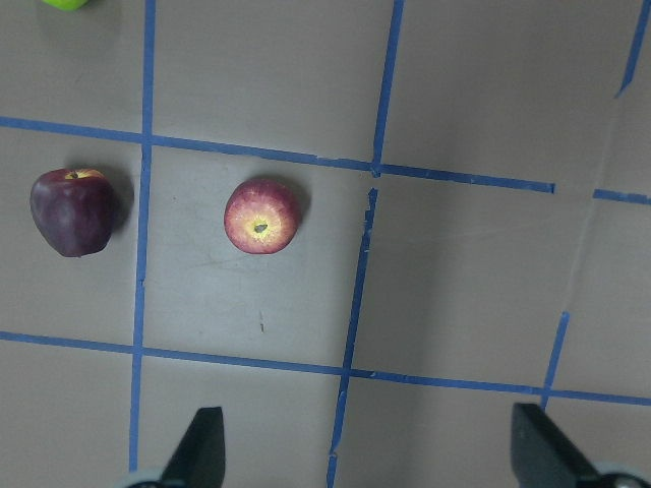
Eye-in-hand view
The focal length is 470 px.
* **measured fingertip distance to the maroon apple seen at (71, 209):** 38.5 centimeters
* **the red apple seen at (263, 214) horizontal side vs hand:** left
* **fingertip approach distance the red apple seen at (263, 214):** 29.0 centimeters
